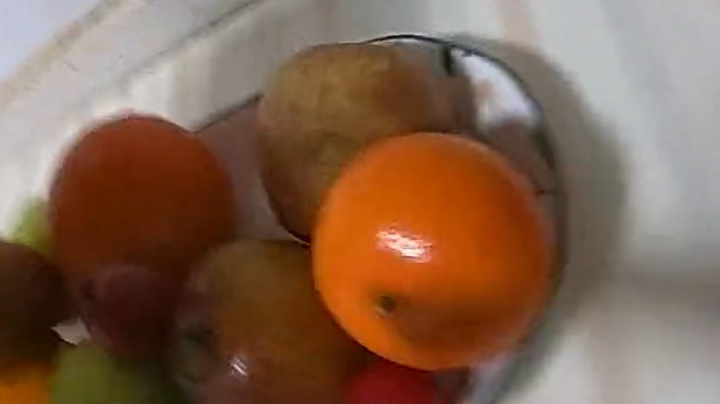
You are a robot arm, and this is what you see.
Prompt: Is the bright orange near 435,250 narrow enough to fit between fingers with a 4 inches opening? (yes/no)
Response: yes

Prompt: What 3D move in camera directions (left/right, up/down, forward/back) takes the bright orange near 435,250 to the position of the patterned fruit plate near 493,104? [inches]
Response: right by 0.8 inches / up by 1.7 inches / forward by 2.7 inches

